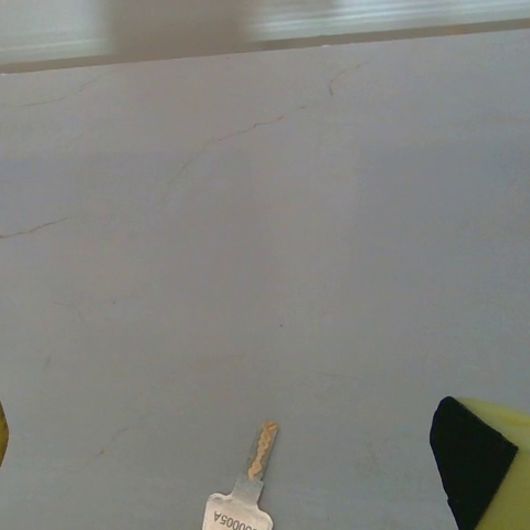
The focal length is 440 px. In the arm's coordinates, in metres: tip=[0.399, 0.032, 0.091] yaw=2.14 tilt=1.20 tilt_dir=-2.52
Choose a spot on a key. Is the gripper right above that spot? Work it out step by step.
Key: at (234, 510)
Where the gripper would land: (251, 507)
Error right in the picture ≈ -0.006 m
Error up in the picture ≈ -0.001 m
Picture right, in the arm's axes = (cos(yaw), sin(yaw)) = (cos(2.14), sin(2.14)) = (-0.539, 0.842)
Picture up, in the arm's axes = (-sin(yaw), cos(yaw)) = (-0.842, -0.539)
Move = error right · picture right + error up · picture up = -0.006 · (-0.539, 0.842) + (-0.001) · (-0.842, -0.539) = (0.004, -0.005) m
New position = tip + move = (0.399, 0.032) + (0.004, -0.005) = (0.403, 0.027) m
Distance to move = √(0.004² + (-0.005)²) = 0.006 m
Lined up (within 0.02 m)? 0.006 < 0.02, so yes
